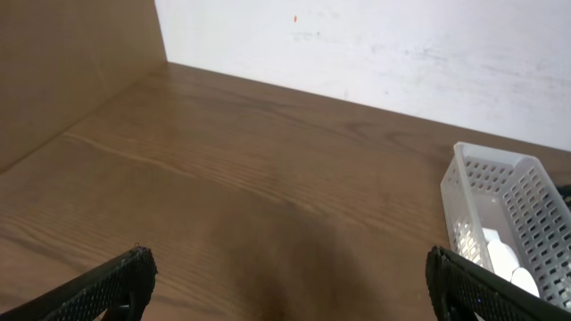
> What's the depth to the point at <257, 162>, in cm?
Depth: 53.0 centimetres.
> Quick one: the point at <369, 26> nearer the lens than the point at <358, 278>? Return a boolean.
false
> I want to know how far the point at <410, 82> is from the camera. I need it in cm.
Its depth is about 63.0 centimetres.
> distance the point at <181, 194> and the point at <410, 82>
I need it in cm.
Around 52.1 centimetres, point to point.
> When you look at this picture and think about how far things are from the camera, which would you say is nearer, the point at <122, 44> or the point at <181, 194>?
The point at <181, 194> is closest.
